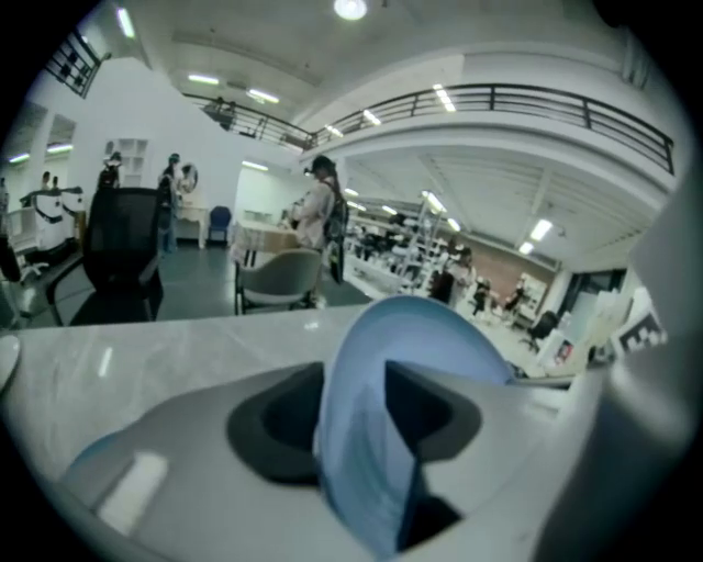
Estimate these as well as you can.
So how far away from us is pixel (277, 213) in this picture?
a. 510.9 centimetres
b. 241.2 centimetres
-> a. 510.9 centimetres
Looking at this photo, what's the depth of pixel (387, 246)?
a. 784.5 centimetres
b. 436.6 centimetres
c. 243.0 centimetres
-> c. 243.0 centimetres
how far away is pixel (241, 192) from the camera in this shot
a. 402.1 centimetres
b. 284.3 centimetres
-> a. 402.1 centimetres
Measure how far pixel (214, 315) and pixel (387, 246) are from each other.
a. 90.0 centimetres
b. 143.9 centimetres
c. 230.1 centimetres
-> c. 230.1 centimetres
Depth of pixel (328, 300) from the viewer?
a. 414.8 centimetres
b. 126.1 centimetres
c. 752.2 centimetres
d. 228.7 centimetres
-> d. 228.7 centimetres
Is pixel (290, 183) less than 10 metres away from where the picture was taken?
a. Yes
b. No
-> a. Yes
